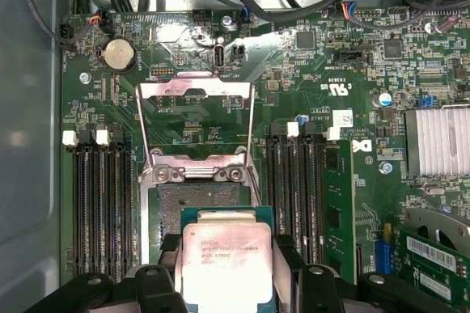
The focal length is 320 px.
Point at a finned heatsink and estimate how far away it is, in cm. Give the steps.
Position in the image: (438, 133)
Edges: (437, 109), (437, 175)
Apparent span = 175 - 109 = 66 px
True span ≈ 4.0 cm
Distance from the camera = focal length × true span / apparent span = 320 × 4.0 / 66 = 19.4 cm
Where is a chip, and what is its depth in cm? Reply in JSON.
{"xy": [305, 37], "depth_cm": 21.3}
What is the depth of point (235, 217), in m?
0.158
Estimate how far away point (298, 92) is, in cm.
21.0
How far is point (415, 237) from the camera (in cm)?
16.9
